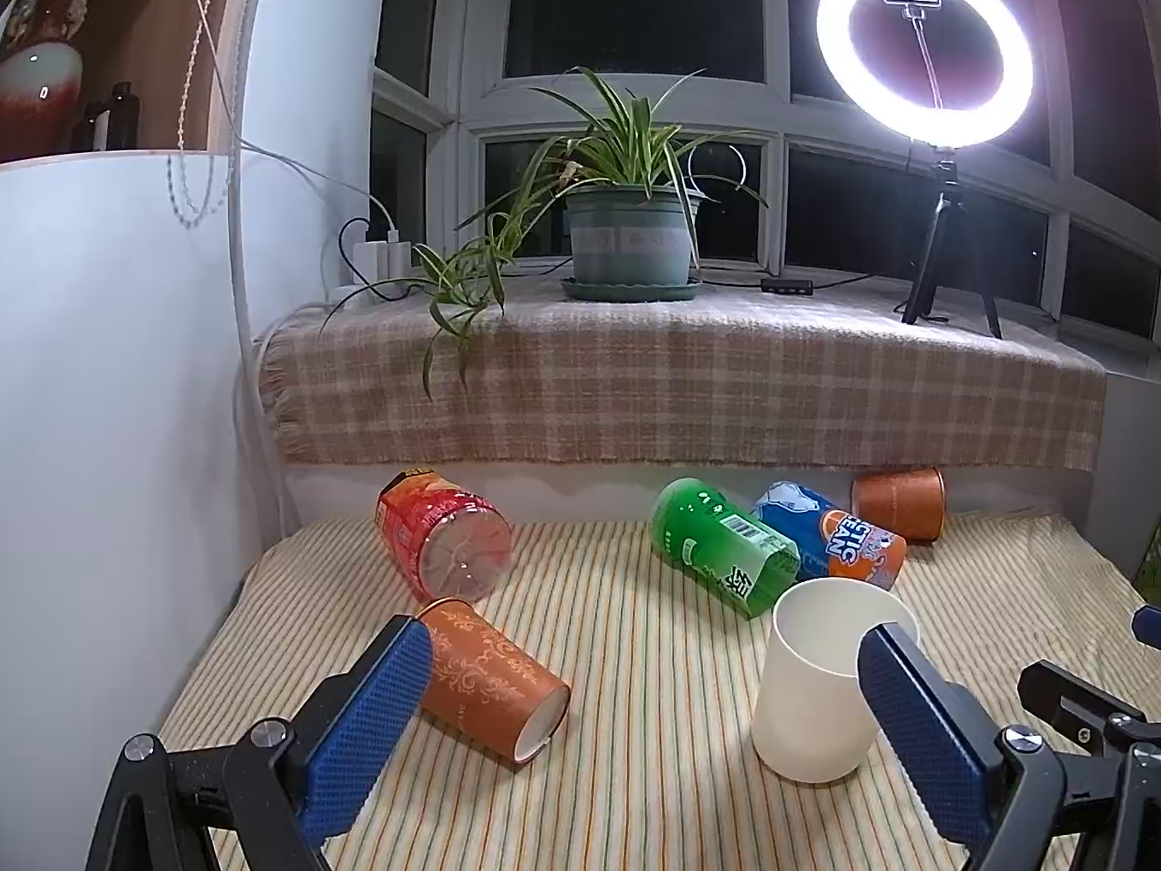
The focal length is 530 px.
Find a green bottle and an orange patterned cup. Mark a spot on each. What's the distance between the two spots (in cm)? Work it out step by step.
Green bottle: pixel (735, 555), depth ≈ 37.1 cm
Orange patterned cup: pixel (489, 690), depth ≈ 24.5 cm
Gap in the image plane ≈ 15.4 cm
Depth gap = 37.1 - 24.5 = 12.6 cm
Straight-line distance = √(gap in the image plane² + depth gap²) = √(15.4² + 12.6²) = 19.9 cm
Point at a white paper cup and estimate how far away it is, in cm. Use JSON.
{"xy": [816, 728], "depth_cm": 22.1}
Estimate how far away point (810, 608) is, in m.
0.262
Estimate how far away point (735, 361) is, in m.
0.435
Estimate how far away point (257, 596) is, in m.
0.365
